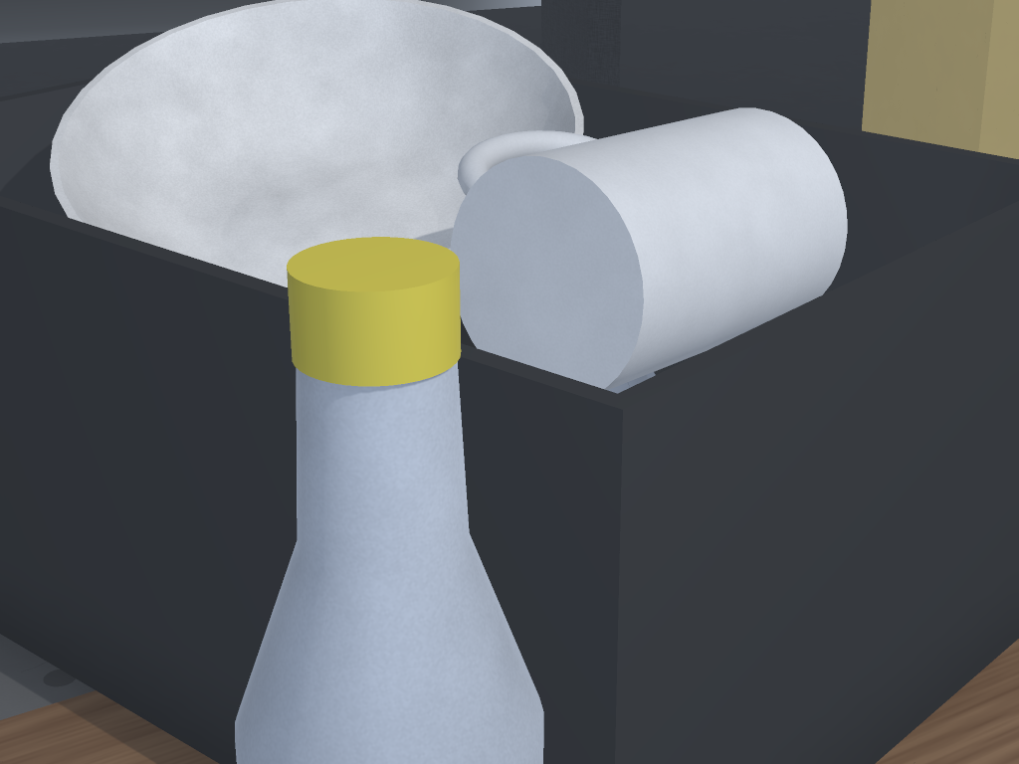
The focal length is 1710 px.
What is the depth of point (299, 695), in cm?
31.0
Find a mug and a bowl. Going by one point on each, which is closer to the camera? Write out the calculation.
Mug: at (642, 241), depth ≈ 47.8 cm
Bowl: at (299, 127), depth ≈ 67.9 cm
Comparison: 47.8 < 67.9
Answer: mug
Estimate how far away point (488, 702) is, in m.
0.31
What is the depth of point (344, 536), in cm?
30.2
